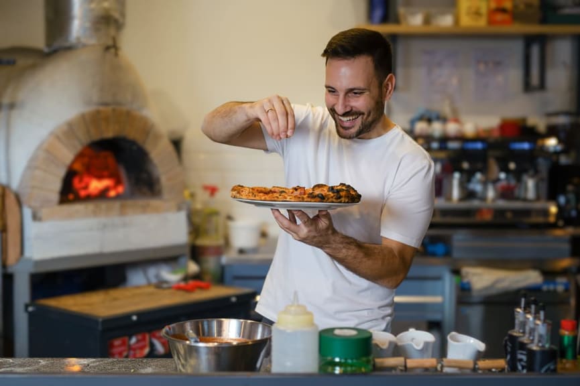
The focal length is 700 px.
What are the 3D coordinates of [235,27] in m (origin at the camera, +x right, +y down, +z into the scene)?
(-0.37, -1.12, 4.76)

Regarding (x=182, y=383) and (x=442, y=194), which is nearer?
(x=182, y=383)

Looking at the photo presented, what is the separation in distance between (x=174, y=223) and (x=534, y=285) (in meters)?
2.18

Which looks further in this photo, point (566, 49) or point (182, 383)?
point (566, 49)

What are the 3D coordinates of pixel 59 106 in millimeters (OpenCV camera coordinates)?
(-1172, -438, 3561)

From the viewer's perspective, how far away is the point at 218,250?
4.29 m

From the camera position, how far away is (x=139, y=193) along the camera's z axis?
161 inches

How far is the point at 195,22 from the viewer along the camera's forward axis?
473 cm

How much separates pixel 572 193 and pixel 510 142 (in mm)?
528

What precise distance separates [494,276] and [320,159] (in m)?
2.36

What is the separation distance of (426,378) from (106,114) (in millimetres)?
2733

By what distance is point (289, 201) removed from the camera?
1.75 meters

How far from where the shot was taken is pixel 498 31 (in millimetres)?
4629

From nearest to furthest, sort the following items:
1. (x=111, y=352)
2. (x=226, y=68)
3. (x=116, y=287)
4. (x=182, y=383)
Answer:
(x=182, y=383) < (x=111, y=352) < (x=116, y=287) < (x=226, y=68)

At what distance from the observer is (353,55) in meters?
2.04

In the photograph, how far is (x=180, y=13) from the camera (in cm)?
471

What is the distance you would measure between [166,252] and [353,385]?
2.75 metres

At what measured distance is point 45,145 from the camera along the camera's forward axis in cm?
346

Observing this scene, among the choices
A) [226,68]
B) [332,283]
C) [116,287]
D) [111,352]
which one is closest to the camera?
[332,283]

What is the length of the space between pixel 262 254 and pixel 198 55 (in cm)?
147

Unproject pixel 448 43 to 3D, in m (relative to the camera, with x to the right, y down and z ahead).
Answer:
(1.12, -1.05, 4.95)

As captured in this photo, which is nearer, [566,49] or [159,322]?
[159,322]

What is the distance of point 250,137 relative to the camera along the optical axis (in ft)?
7.41
